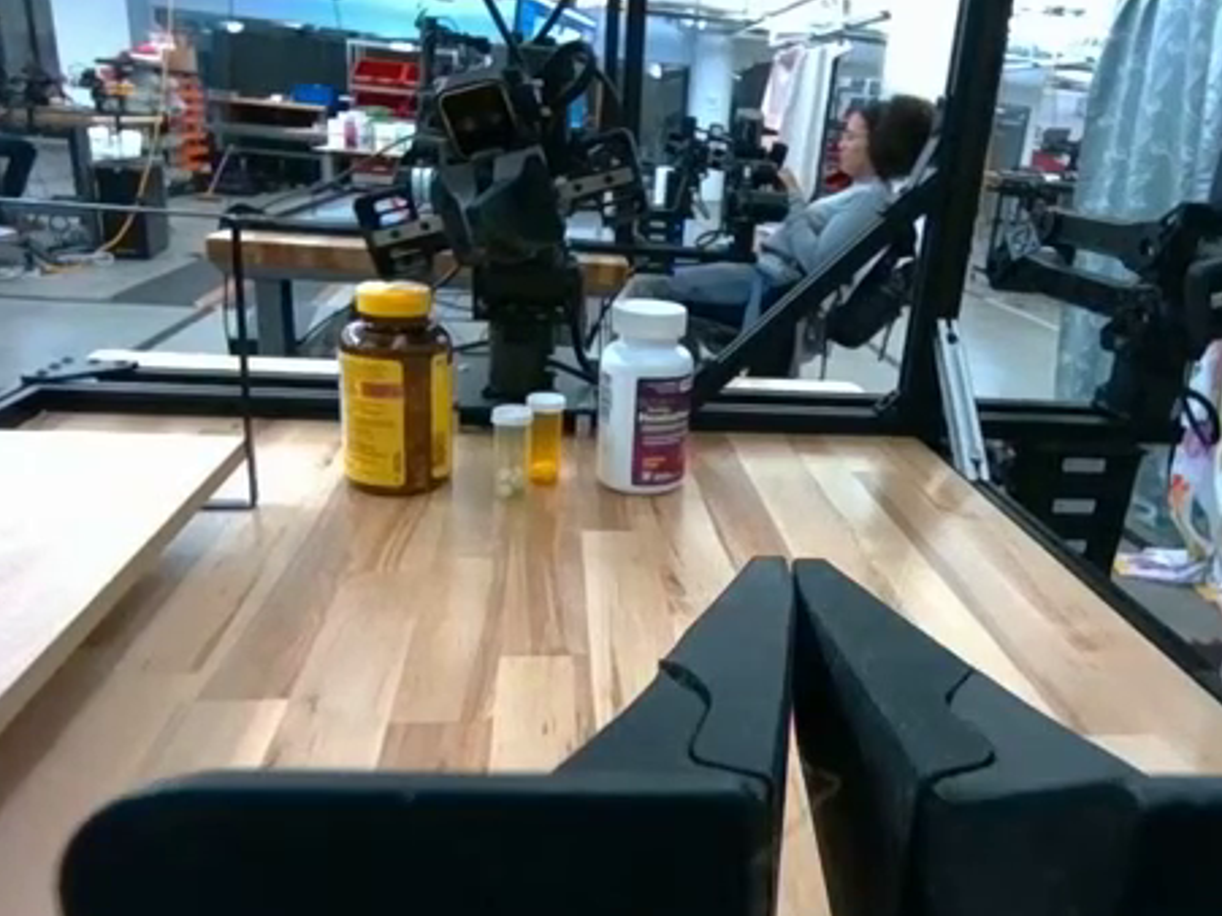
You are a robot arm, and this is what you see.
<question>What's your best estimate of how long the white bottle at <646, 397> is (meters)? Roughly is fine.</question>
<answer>0.13</answer>
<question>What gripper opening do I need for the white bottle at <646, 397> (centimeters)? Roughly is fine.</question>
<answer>6</answer>
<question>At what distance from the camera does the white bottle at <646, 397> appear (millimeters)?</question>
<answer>589</answer>
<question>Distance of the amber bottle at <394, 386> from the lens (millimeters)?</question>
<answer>562</answer>
